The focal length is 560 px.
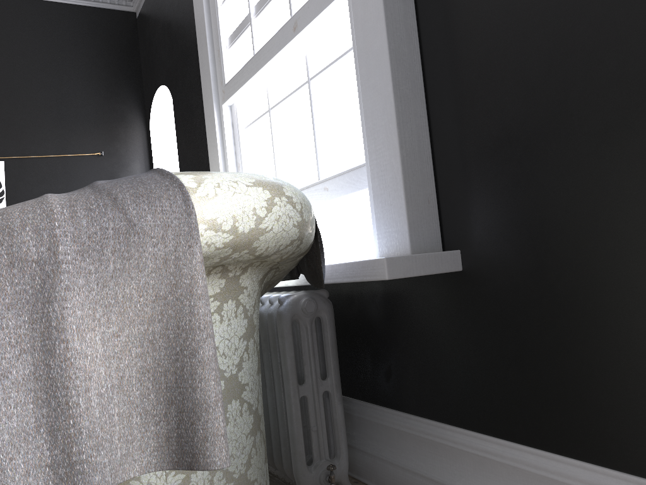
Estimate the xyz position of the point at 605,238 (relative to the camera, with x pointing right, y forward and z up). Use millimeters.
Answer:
(684, 1352, 37)

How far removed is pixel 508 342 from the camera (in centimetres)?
164

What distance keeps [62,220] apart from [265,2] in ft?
6.97

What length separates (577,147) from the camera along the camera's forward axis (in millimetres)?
1399

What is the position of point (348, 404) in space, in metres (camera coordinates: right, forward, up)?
(0.11, 2.44, -0.66)

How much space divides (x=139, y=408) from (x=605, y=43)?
4.23ft

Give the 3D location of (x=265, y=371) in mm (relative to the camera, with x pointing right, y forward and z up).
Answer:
(-230, 2250, -474)

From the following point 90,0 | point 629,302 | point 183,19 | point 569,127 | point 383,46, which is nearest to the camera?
point 629,302

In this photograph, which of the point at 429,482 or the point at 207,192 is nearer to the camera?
the point at 207,192

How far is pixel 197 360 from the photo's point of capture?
985 millimetres

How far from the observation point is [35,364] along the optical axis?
0.85 meters

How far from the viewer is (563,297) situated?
1.47m

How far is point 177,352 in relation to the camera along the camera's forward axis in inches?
38.7

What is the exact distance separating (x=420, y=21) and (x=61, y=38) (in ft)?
13.9

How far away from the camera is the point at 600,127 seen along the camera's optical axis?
134 cm

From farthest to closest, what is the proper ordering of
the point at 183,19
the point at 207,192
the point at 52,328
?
the point at 183,19 → the point at 207,192 → the point at 52,328

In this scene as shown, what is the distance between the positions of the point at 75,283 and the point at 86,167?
4.51 m

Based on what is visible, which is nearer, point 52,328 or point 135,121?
point 52,328

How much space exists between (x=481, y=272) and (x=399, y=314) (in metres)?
0.46

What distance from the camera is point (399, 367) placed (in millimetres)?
2116

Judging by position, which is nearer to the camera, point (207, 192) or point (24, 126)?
point (207, 192)

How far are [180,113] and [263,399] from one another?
2749 millimetres

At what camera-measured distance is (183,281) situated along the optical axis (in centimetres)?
99
